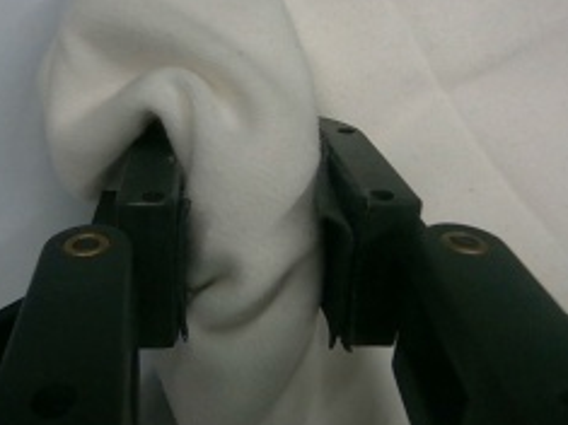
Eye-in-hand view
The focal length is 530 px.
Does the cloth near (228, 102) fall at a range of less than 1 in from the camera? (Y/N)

N

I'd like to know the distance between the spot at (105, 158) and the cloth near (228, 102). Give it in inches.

0.9 in

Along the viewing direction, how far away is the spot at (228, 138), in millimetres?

78 mm

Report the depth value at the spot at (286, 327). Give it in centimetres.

8.1 cm

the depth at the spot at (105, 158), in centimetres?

8.2 cm

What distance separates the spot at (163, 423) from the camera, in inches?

3.4 in

